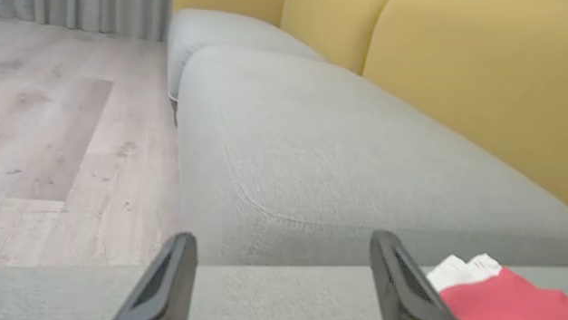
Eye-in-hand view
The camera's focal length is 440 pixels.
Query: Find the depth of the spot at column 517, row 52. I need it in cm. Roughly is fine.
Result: 91 cm
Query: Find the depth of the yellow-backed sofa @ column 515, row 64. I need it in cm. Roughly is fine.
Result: 91 cm
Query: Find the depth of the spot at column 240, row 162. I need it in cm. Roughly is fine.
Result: 60 cm
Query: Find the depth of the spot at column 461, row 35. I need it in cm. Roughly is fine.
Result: 110 cm
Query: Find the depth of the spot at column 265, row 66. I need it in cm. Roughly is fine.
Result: 113 cm
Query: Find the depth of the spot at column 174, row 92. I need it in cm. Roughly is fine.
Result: 165 cm
